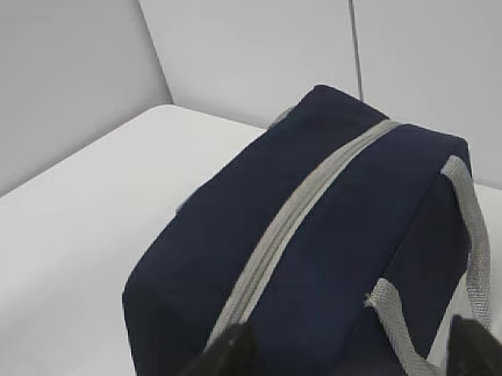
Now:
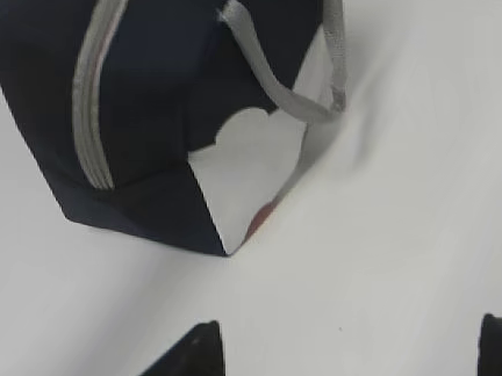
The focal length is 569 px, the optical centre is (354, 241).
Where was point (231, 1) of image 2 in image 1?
[380, 281]
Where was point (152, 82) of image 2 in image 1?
[284, 362]
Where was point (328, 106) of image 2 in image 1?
hidden
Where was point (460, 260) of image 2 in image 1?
out of view
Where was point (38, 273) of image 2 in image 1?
out of view
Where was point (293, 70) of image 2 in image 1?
[433, 334]
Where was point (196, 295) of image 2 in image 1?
out of view
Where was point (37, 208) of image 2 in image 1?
out of view
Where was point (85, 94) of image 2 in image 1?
hidden
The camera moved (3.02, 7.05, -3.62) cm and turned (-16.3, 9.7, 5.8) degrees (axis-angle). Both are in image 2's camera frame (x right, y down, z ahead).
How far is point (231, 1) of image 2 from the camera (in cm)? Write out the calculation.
In image 1: (380, 281)
Lens distortion: small
Corrected for the turn = (380, 281) rotated by (16.3, -9.7, -5.8) degrees = (278, 119)
Parallax in y = 119 - 1 = 118 px
Pixels from centre = 119 - 241 = -122 px
Depth = (focal length · move down - pixels from centre · move ahead) / parallax = (569 · 7.05 - (-122) · (-3.62)) / 118 = (4011.45 - 441.64) / 118 = 3569.81 / 118 = 30.3 cm
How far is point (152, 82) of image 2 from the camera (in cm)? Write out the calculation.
In image 1: (284, 362)
Lens distortion: small
Corrected for the turn = (284, 362) rotated by (16.3, -9.7, -5.8) degrees = (190, 211)
Parallax in y = 211 - 82 = 129 px
Pixels from centre = 211 - 241 = -30 px
Depth = (focal length · move down - pixels from centre · move ahead) / parallax = (569 · 7.05 - (-30) · (-3.62)) / 129 = (4011.45 - 108.6) / 129 = 3902.85 / 129 = 30.3 cm
